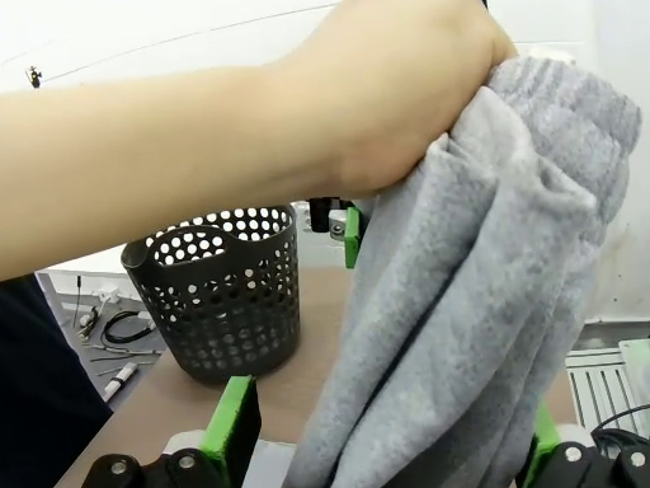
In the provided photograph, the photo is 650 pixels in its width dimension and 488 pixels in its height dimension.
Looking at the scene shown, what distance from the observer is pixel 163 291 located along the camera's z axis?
50.4 cm

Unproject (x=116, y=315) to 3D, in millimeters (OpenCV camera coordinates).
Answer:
(-1166, 408, 2370)

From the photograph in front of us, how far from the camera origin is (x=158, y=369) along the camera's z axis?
0.63 m

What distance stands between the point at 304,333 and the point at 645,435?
55.8 centimetres

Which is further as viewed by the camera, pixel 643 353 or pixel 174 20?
pixel 174 20

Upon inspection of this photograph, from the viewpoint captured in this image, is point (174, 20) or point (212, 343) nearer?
point (212, 343)

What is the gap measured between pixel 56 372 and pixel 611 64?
1826mm

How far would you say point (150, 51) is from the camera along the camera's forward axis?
69.34 inches

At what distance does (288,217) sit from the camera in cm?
61.0

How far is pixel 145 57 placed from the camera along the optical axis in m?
1.78

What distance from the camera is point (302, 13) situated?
157.8 centimetres

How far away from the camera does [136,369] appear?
6.318ft

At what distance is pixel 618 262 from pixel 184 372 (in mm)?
1773

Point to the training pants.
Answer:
(467, 343)

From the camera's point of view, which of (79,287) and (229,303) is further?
(79,287)

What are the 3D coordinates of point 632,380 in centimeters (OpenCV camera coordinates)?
(51.8, 22.9, 62.4)

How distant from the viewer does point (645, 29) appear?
124.0cm

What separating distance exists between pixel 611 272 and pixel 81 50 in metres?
2.59
